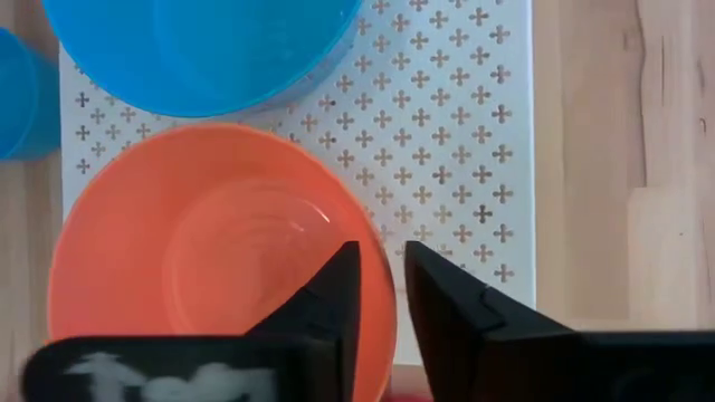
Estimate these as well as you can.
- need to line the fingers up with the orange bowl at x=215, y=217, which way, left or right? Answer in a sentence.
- With the gripper as reference, the orange bowl at x=215, y=217 sits to the left.
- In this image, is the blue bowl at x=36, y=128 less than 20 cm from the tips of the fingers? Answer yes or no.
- no
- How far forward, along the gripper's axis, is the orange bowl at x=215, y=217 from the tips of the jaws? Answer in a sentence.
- Along the gripper's pointing direction, the orange bowl at x=215, y=217 lies ahead of the fingertips by 1.6 in.
